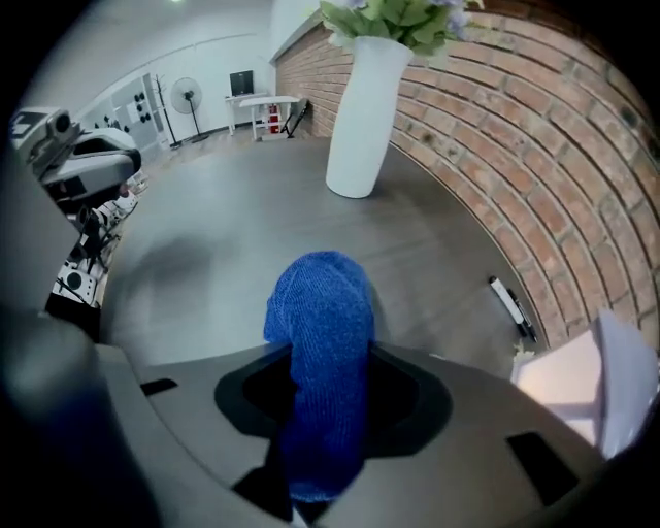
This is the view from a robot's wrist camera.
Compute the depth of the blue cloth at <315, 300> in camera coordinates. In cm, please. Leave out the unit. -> 9.6
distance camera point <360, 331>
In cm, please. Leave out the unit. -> 8.8
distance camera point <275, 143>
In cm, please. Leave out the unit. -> 35.9
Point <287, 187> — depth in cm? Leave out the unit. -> 25.5
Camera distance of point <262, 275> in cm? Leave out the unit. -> 16.8
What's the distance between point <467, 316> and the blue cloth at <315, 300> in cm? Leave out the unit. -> 22.8
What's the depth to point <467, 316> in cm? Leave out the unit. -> 17.8
